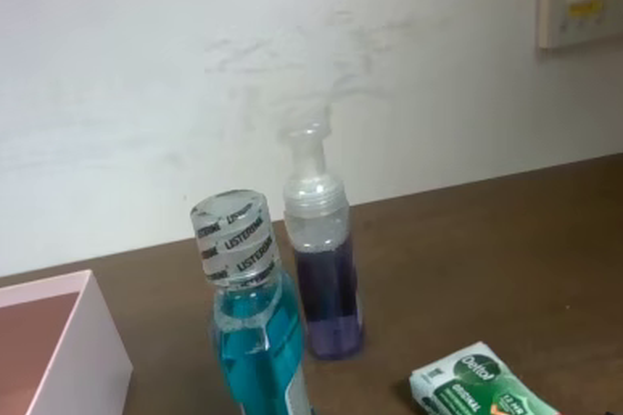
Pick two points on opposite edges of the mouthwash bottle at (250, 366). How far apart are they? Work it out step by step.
Actual span ≈ 3.3 cm
Edge pixels: (224, 372), (300, 357)
Span in pixels = √((300 - 224)² + (372 - 357)²) = 77 px
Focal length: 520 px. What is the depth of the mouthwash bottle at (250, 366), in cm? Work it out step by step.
Distance = focal length · actual span / span in pixels = 520 · 3.3 / 77 = 22.3 cm
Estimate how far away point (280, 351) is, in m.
0.216
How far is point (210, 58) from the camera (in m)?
0.540
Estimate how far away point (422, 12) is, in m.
0.531
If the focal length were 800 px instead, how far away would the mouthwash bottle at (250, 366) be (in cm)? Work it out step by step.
Distance = focal length · actual span / span in pixels = 800 · 3.3 / 77 = 34.3 cm
